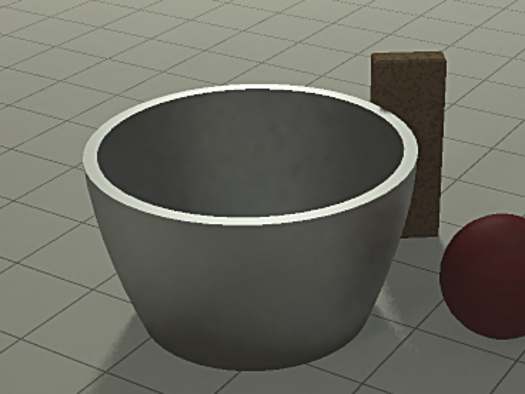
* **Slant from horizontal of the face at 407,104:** 90°
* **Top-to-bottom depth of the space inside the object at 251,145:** 5.5 cm
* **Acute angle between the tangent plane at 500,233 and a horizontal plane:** 18°
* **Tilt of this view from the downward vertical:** 63°
